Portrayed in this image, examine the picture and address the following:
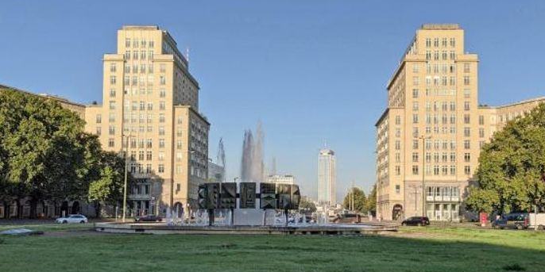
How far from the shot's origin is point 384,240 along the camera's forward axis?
112ft

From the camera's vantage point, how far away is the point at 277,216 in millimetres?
57151

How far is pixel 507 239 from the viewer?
36.8 meters

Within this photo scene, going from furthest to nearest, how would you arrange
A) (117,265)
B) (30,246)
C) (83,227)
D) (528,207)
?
(528,207)
(83,227)
(30,246)
(117,265)

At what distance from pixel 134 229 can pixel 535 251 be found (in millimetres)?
25512

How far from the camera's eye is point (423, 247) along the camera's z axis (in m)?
29.1

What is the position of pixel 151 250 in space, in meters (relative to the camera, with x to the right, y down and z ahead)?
(-5.07, 4.80, 25.50)

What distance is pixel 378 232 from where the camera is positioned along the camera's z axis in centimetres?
4332

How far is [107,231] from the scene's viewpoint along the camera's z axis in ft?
143

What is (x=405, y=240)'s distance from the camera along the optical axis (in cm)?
3469

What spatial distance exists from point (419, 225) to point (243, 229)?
144ft

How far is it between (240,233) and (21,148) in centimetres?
4616

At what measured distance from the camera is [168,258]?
21.7 meters

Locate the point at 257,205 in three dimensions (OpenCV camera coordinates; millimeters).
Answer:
(-1041, 4995, 43348)

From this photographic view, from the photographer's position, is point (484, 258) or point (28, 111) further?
point (28, 111)

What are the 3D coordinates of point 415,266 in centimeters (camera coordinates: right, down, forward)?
(461, 422, 1935)

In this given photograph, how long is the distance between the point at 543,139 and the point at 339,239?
5338cm

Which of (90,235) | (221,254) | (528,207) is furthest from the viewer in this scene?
(528,207)

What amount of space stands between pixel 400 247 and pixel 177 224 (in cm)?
2146

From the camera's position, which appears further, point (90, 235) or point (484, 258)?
point (90, 235)

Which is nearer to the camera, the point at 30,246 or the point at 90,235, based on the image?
the point at 30,246

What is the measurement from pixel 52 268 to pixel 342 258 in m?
10.1

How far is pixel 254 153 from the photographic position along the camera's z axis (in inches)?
2474
